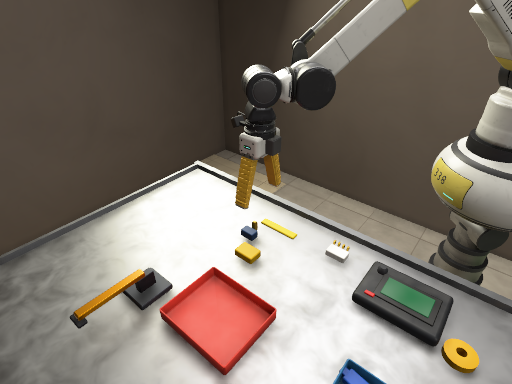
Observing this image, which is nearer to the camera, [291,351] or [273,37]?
[291,351]

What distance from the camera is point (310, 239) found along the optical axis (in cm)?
83.7

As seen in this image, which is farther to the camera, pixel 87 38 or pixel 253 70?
pixel 87 38

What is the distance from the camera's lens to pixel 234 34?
7.992 feet

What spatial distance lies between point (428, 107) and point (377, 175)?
1.783 feet

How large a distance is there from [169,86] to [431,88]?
1723 mm

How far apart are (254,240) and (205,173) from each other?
0.392 m

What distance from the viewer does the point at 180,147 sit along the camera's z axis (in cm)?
262.9

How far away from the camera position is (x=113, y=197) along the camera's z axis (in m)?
2.304

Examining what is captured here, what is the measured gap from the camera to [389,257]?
30.84 inches

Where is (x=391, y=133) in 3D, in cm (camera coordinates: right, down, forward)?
(84.9, -36.6, 198.5)

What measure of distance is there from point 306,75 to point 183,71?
2.027m

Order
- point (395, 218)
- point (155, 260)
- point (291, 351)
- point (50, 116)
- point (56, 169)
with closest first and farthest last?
point (291, 351) → point (155, 260) → point (50, 116) → point (56, 169) → point (395, 218)

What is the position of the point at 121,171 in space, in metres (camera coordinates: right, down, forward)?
(-0.967, -0.147, 2.280)

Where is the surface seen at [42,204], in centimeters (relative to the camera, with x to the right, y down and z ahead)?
(-130.5, 7.6, 193.7)

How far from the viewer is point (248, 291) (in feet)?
2.170

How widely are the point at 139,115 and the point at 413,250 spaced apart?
201.2cm

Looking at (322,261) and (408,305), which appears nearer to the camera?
(408,305)

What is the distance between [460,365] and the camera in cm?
54.7

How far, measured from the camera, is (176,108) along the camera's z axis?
8.064ft

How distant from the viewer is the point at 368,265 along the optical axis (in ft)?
2.495

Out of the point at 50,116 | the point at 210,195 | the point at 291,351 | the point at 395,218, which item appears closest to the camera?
the point at 291,351

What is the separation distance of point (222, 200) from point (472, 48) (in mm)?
1491
